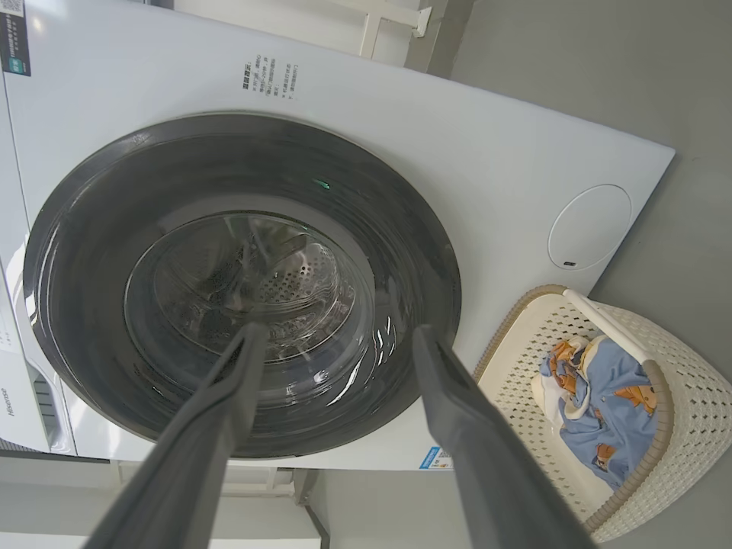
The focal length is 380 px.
Operator: Would you say the spot at pixel (323, 261) or the spot at pixel (335, 243) is farther from the camera? Reply in plain English.
Robot: Of the spot at pixel (323, 261) and the spot at pixel (335, 243), the one sitting further away is the spot at pixel (323, 261).
Operator: What's the depth of the spot at pixel (730, 522) in this frame? Give it in millimeters. Reply in plain English.
Robot: Along the camera's viewing axis, the spot at pixel (730, 522) is 364 mm out.
Operator: Given 150 mm, is the spot at pixel (149, 25) nearer the camera than that? Yes or no?
Robot: No
Operator: Looking at this photo, what's the depth of the spot at pixel (104, 399)? Give it in millimeters. Reply in plain English.
Robot: The range from the camera to the spot at pixel (104, 399) is 420 mm.
Operator: Depth to the spot at pixel (334, 409), please. Give it in millimeters. Reply in plain English.
Robot: The spot at pixel (334, 409) sits 505 mm from the camera.
Operator: What is the distance between the camera and the spot at pixel (447, 196)? Give it in millimeters. Reply in plain English.
Robot: The range from the camera to the spot at pixel (447, 196) is 409 mm.
